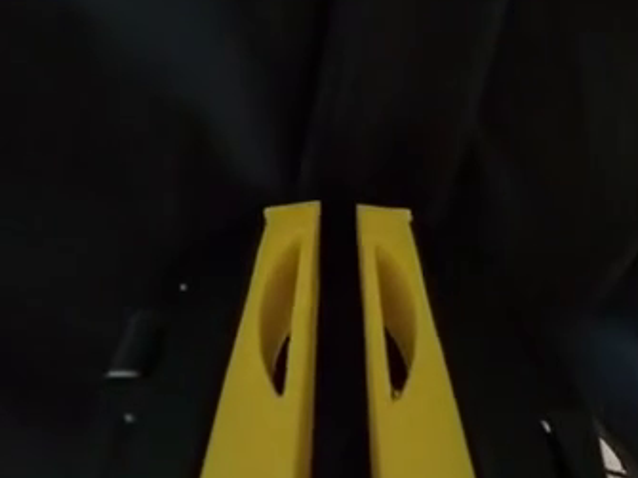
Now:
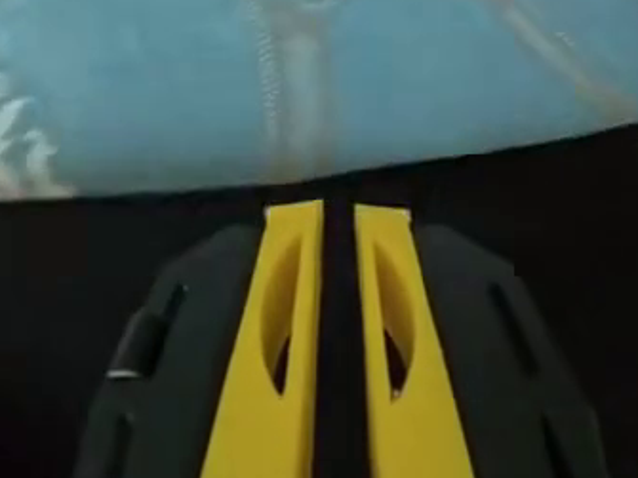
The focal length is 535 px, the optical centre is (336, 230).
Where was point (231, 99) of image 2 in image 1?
out of view
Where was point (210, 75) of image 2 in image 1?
out of view
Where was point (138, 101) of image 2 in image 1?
out of view
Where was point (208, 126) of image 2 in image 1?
out of view
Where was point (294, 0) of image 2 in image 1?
out of view
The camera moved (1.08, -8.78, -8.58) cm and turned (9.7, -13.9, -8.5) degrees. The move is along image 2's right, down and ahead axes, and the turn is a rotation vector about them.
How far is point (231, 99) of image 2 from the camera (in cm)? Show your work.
Same point in image 1: out of view, so can't triangulate
Estimated depth ≈ 42.7 cm
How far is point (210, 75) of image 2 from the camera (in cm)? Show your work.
Same point in image 1: out of view, so can't triangulate
Estimated depth ≈ 42.8 cm
